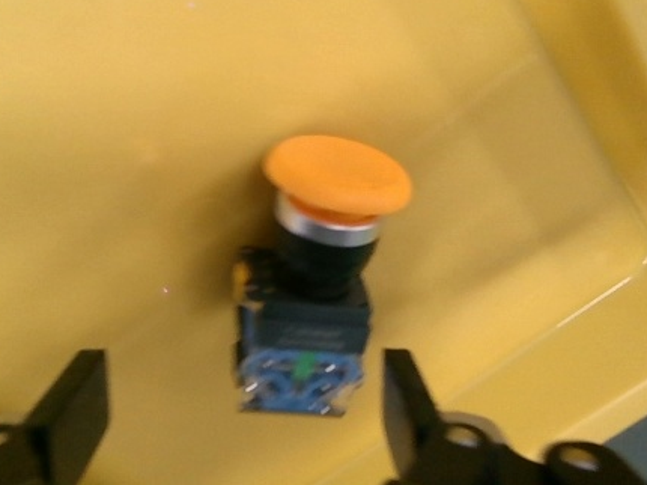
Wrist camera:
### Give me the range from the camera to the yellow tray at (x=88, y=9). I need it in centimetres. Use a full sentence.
In this image, the depth of the yellow tray at (x=88, y=9) is roughly 15.1 centimetres.

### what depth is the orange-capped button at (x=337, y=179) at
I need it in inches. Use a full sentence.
The orange-capped button at (x=337, y=179) lies at roughly 5.8 inches from the camera.

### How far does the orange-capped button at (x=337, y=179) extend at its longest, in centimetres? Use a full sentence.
The estimate for the length of the orange-capped button at (x=337, y=179) is 3.9 centimetres.

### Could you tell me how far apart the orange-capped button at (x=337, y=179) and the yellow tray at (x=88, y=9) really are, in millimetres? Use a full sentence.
The distance from the orange-capped button at (x=337, y=179) to the yellow tray at (x=88, y=9) is 78 millimetres.

